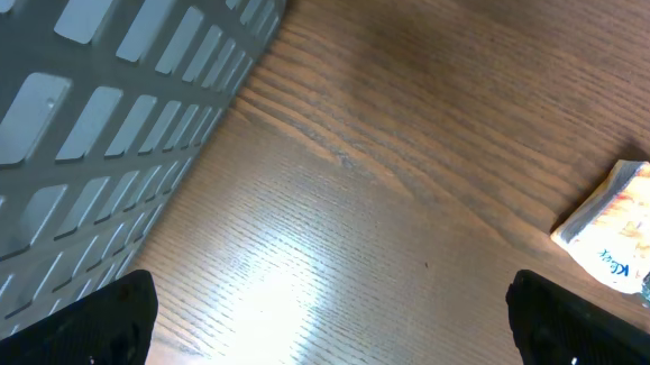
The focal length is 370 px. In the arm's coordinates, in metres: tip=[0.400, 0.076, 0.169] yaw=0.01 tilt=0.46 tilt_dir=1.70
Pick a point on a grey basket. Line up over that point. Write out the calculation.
Grey basket: pixel (117, 44)
Where the gripper would land: (340, 208)
Offset right in the picture ≈ -0.068 m
Offset up in the picture ≈ 0.071 m
Picture right, in the arm's axes = (cos(yaw), sin(yaw)) = (cos(0.01), sin(0.01)) = (1.000, 0.010)
Picture up, in the arm's axes = (-sin(yaw), cos(yaw)) = (-0.010, 1.000)
Move = offset right × picture right + offset up × picture up = -0.068 × (1.000, 0.010) + 0.071 × (-0.010, 1.000) = (-0.069, 0.070) m
Target = tip + move = (0.400, 0.076) + (-0.069, 0.070) = (0.331, 0.146) m
Distance to move = √((-0.069)² + 0.070²) = 0.098 m
Lined up already (within 0.02 m)? 0.098 ≥ 0.02, so no
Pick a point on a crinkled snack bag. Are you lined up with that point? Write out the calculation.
Crinkled snack bag: pixel (625, 225)
Where the gripper would land: (340, 208)
Offset right in the picture ≈ 0.184 m
Offset up in the picture ≈ -0.005 m
Picture right, in the arm's axes = (cos(yaw), sin(yaw)) = (cos(0.01), sin(0.01)) = (1.000, 0.010)
Picture up, in the arm's axes = (-sin(yaw), cos(yaw)) = (-0.010, 1.000)
Move = offset right × picture right + offset up × picture up = 0.184 × (1.000, 0.010) + (-0.005) × (-0.010, 1.000) = (0.184, -0.003) m
Target = tip + move = (0.400, 0.076) + (0.184, -0.003) = (0.584, 0.073) m
Distance to move = √(0.184² + (-0.003)²) = 0.184 m
Lined up (within 0.02 m)? 0.184 ≥ 0.02, so no
